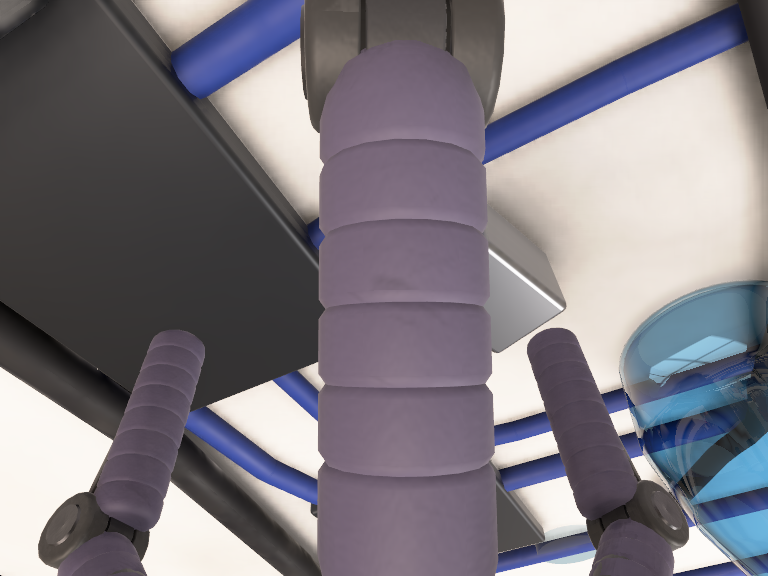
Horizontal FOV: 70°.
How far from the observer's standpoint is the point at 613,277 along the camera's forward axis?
0.243m

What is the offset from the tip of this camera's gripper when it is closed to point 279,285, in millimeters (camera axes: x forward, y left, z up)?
(87, 38, -6)

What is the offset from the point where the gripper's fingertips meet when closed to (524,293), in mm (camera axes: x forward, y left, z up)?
(69, -54, -9)

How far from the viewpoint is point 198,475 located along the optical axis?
0.302m

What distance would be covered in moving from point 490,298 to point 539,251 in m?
0.038

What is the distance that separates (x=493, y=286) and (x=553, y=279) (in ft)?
0.103

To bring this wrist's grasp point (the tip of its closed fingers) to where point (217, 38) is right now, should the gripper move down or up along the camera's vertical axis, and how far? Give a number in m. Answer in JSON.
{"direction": "up", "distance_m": 0.065}

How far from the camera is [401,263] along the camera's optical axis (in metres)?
0.039

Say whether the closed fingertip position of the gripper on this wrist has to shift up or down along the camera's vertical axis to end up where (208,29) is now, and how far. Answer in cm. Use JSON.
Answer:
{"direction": "up", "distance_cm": 6.9}

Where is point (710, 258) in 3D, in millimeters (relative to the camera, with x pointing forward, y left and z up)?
(238, -140, 13)

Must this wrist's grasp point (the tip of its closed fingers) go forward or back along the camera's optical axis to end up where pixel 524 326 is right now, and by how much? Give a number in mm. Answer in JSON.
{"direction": "forward", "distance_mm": 81}

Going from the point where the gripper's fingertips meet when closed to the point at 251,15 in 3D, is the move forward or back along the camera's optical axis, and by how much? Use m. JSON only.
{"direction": "forward", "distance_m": 0.026}

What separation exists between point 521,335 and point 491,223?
0.047 meters

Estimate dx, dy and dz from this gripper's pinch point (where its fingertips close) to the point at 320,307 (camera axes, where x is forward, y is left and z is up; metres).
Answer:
(0.096, 0.023, -0.015)

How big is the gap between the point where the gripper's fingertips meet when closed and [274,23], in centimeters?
7.8

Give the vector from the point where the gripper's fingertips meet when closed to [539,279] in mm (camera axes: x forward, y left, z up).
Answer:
(69, -59, -4)

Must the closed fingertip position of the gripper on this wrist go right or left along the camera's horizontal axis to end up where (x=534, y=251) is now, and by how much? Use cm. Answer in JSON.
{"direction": "right", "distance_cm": 6.2}

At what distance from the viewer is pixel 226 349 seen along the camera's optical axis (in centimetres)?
24.1

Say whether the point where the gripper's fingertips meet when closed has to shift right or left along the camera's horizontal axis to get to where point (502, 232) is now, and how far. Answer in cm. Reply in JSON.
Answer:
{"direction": "right", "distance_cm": 4.6}

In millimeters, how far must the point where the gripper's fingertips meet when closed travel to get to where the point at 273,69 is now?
83
